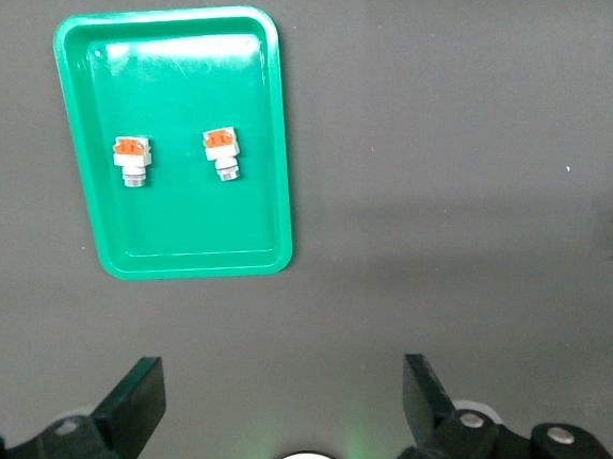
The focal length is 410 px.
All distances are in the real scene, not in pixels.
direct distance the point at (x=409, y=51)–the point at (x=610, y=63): 24.9 cm
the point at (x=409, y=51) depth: 50.1 cm
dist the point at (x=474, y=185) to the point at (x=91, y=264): 54.8 cm
